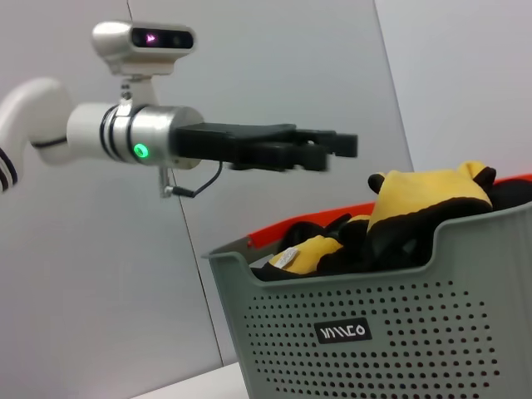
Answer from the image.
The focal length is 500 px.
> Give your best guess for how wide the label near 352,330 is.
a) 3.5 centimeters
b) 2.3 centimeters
b) 2.3 centimeters
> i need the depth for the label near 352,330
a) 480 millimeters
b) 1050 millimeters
a) 480 millimeters
